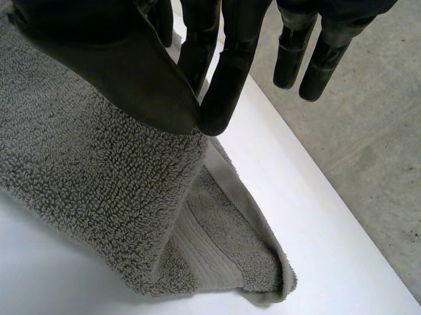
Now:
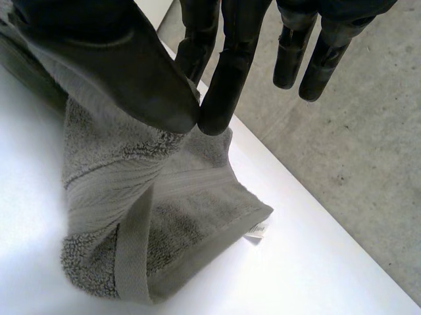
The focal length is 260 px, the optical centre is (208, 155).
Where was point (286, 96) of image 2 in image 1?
[361, 133]
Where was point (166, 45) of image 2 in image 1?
hidden
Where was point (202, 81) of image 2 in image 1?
[268, 99]
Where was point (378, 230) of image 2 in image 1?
out of view
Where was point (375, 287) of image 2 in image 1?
out of view
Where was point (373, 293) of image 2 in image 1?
out of view
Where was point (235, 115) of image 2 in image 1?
[299, 141]
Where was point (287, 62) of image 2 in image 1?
on the gripper
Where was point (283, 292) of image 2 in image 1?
out of view
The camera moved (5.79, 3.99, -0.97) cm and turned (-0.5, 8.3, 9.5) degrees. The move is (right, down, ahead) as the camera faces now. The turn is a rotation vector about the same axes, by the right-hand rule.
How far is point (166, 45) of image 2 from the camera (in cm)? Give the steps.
Same point in image 1: hidden, so can't triangulate
Depth by eye ≈ 92.0 cm
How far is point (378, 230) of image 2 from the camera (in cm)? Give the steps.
Same point in image 1: out of view, so can't triangulate
Depth by eye ≈ 54.8 cm
